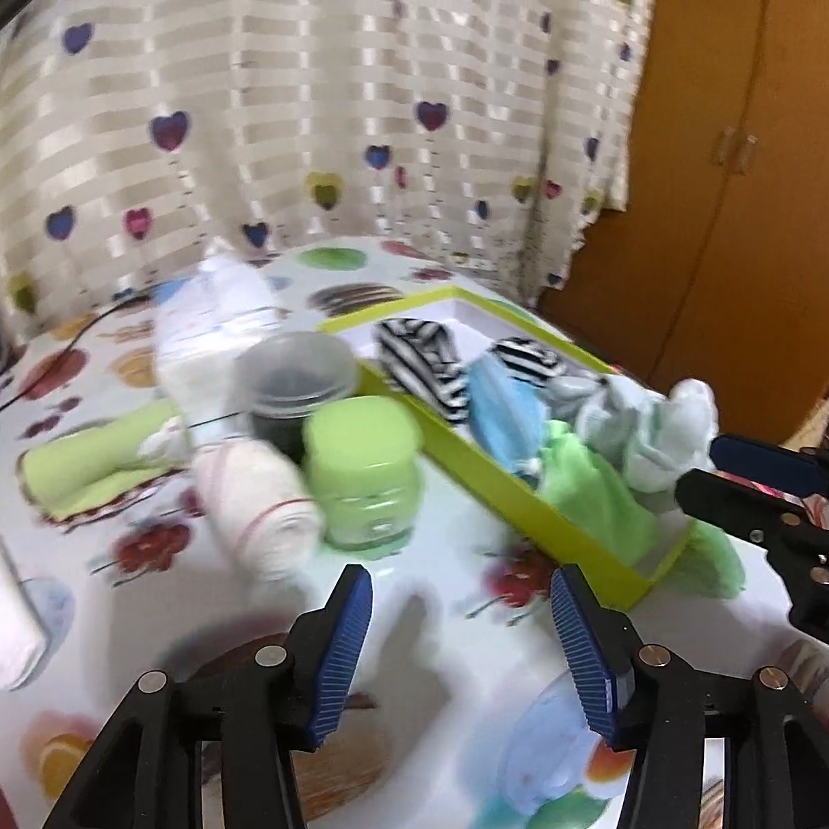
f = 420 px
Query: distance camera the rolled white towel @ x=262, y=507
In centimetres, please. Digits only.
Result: 16.0
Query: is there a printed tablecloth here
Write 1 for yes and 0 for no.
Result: 1
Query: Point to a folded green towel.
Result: x=98, y=466
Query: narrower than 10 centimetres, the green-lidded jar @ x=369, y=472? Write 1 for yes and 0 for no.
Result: 1
